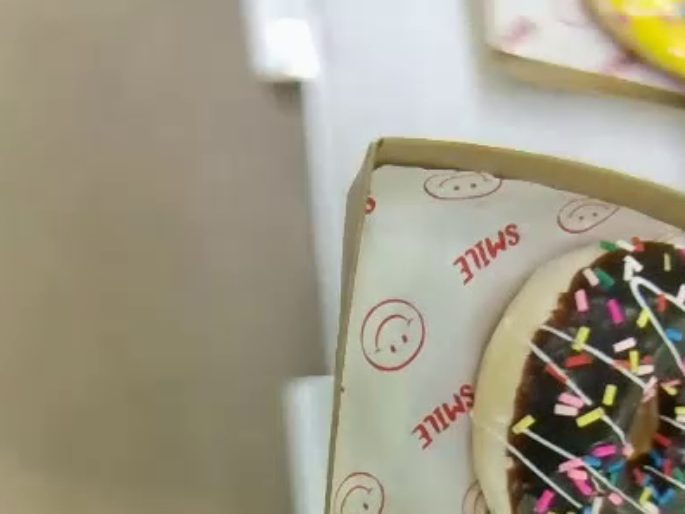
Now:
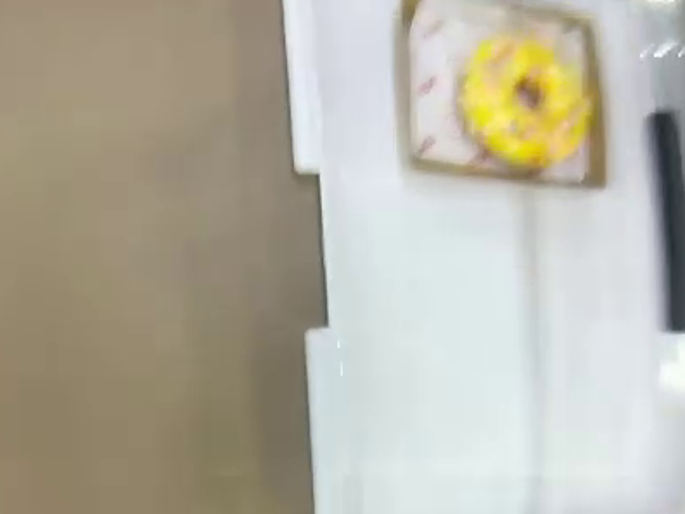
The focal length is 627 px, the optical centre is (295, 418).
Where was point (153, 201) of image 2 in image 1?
[37, 155]
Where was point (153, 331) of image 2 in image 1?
[51, 367]
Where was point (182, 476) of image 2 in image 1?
out of view
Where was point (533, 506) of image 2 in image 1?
out of view
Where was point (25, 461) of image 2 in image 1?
out of view
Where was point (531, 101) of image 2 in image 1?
out of view
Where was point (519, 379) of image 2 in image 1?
hidden
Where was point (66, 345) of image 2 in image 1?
out of view
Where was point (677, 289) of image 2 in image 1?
out of view
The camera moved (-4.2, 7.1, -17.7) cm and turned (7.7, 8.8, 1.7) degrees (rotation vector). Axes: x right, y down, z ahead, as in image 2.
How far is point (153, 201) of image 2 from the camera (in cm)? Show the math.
In image 1: (37, 155)
Lens distortion: too large to triangulate
Estimated depth: about 38.5 cm
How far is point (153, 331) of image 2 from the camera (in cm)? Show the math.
In image 1: (51, 367)
Lens distortion: too large to triangulate
Estimated depth: about 40.1 cm
